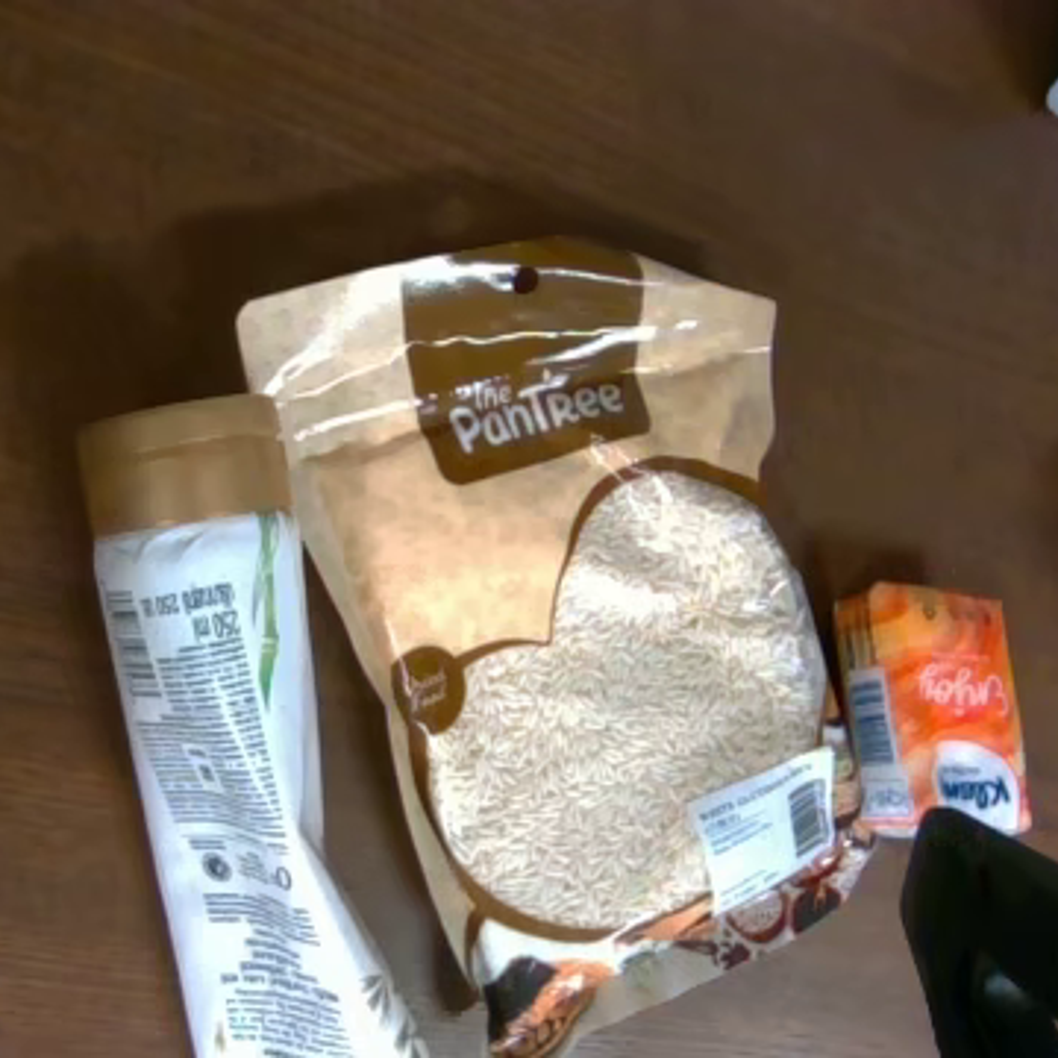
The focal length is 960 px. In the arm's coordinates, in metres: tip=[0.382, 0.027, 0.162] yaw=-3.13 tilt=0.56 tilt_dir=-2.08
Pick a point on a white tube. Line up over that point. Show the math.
White tube: pixel (218, 794)
Where the gripper would land: (268, 695)
Offset right in the picture ≈ -0.010 m
Offset up in the picture ≈ -0.024 m
Picture right, in the arm's axes = (cos(yaw), sin(yaw)) = (cos(-3.13), sin(-3.13)) = (-1.000, -0.012)
Picture up, in the arm's axes = (-sin(yaw), cos(yaw)) = (0.012, -1.000)
Move = offset right * picture right + offset up * picture up = -0.010 * (-1.000, -0.012) + (-0.024) * (0.012, -1.000) = (0.010, 0.024) m
New position = tip + move = (0.382, 0.027) + (0.010, 0.024) = (0.392, 0.051) m
Distance to move = sqrt(0.010^2 + 0.024^2) = 0.026 m
Lined up already (within 0.02 m)? 0.026 >= 0.02, so no
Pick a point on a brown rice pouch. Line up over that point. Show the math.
Brown rice pouch: pixel (586, 677)
Where the gripper would land: (268, 695)
Offset right in the picture ≈ 0.095 m
Offset up in the picture ≈ -0.003 m
Picture right, in the arm's axes = (cos(yaw), sin(yaw)) = (cos(-3.13), sin(-3.13)) = (-1.000, -0.012)
Picture up, in the arm's axes = (-sin(yaw), cos(yaw)) = (0.012, -1.000)
Move = offset right * picture right + offset up * picture up = 0.095 * (-1.000, -0.012) + (-0.003) * (0.012, -1.000) = (-0.095, 0.002) m
New position = tip + move = (0.382, 0.027) + (-0.095, 0.002) = (0.287, 0.029) m
Distance to move = sqrt((-0.095)^2 + 0.002^2) = 0.095 m
Lined up already (within 0.02 m)? 0.095 >= 0.02, so no
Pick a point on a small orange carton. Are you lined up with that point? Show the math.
Small orange carton: pixel (933, 706)
Where the gripper would land: (268, 695)
Offset right in the picture ≈ 0.205 m
Offset up in the picture ≈ -0.013 m
Picture right, in the arm's axes = (cos(yaw), sin(yaw)) = (cos(-3.13), sin(-3.13)) = (-1.000, -0.012)
Picture up, in the arm's axes = (-sin(yaw), cos(yaw)) = (0.012, -1.000)
Move = offset right * picture right + offset up * picture up = 0.205 * (-1.000, -0.012) + (-0.013) * (0.012, -1.000) = (-0.205, 0.011) m
New position = tip + move = (0.382, 0.027) + (-0.205, 0.011) = (0.177, 0.038) m
Distance to move = sqrt((-0.205)^2 + 0.011^2) = 0.205 m
Lined up (within 0.02 m)? 0.205 >= 0.02, so no
